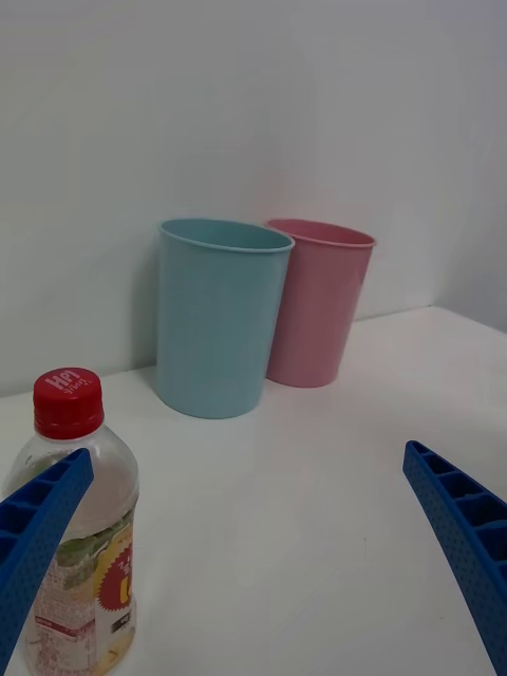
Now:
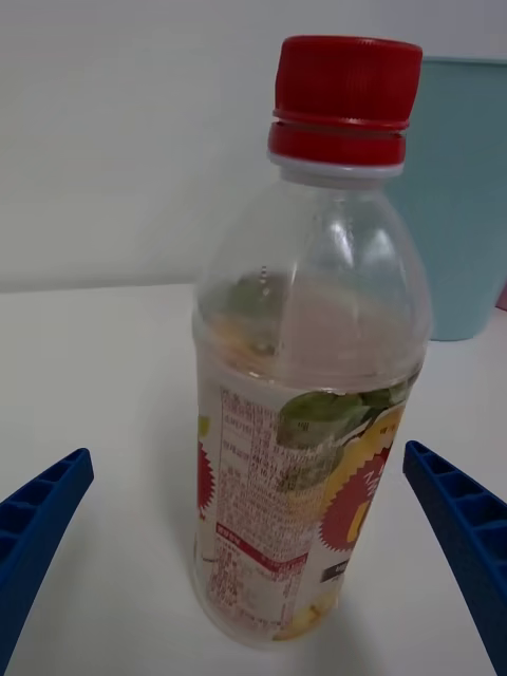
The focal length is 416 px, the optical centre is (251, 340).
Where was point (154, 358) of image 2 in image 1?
out of view
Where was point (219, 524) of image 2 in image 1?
[37, 616]
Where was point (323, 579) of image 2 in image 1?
[113, 630]
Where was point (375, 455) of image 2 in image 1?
[120, 554]
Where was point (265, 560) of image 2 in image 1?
[68, 630]
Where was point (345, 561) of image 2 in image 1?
[126, 614]
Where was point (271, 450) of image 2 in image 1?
[56, 569]
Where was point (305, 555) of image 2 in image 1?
[93, 619]
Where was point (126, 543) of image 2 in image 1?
out of view
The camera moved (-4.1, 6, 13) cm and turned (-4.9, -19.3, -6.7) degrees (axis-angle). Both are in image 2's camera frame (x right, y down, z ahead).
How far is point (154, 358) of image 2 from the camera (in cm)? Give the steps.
Same point in image 1: out of view, so can't triangulate
Depth by eye ≈ 34.7 cm
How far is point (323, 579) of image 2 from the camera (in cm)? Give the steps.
Same point in image 1: (113, 630)
Lens distortion: small
Without the rotation = (113, 630) rotated by (4.9, 19.3, 6.7) degrees = (234, 557)
Shift in x = 234 - 323 = -89 px
Pixels from centre = 234 - 251 = -17 px
Depth = (focal length · move right - pixels from centre · move ahead) / shift = (416 · (-4.1) - (-17) · 13) / (-89) = (-1705.6 - (-221)) / (-89) = -1484.6 / (-89) = 16.7 cm
